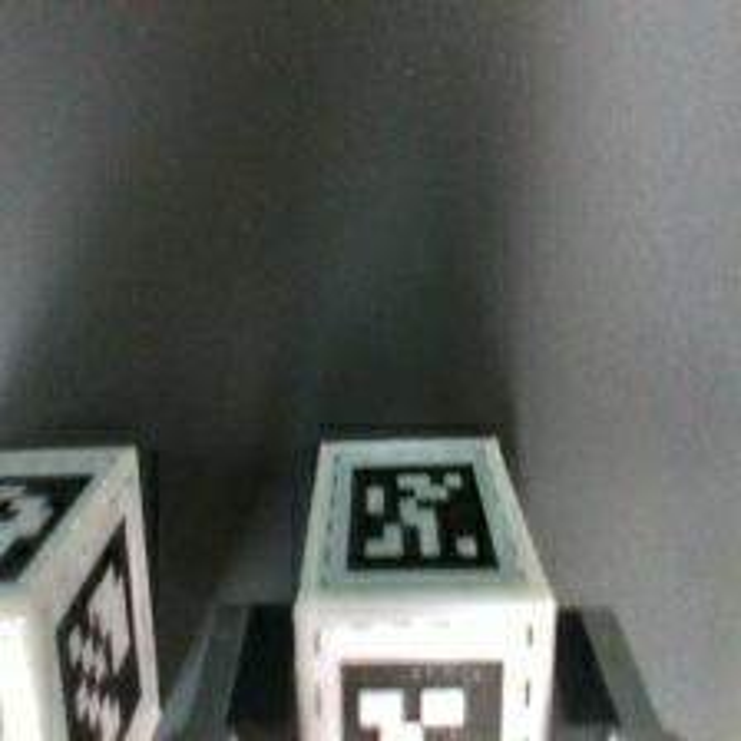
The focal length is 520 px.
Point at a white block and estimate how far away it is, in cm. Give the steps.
Location: (418, 613)
Edge pixels: (299, 590), (550, 590)
Size in pixels = 550 − 299 = 251 px
Real size ≈ 3.0 cm
Distance from the camera = focal length × real size ÷ size in pixels = 520 × 3.0 ÷ 251 = 6.2 cm
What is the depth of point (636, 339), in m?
0.087
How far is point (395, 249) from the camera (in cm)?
8.4
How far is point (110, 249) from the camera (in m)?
0.084
